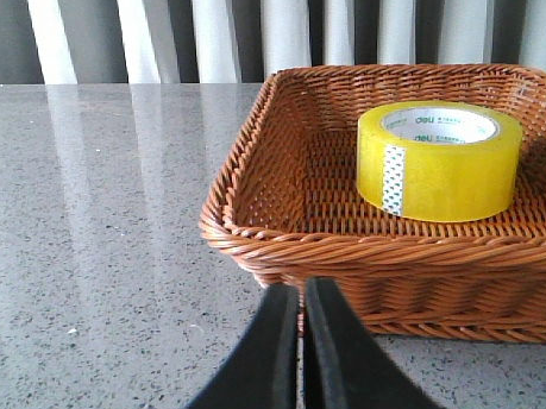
Query: A person stands in front of the camera, facing it. Which of their hands, right or left, is nearer to the tape?
Result: left
Query: After a horizontal flip of this frame, like a selfie preview, where would the tape appear: right or left?
Result: left
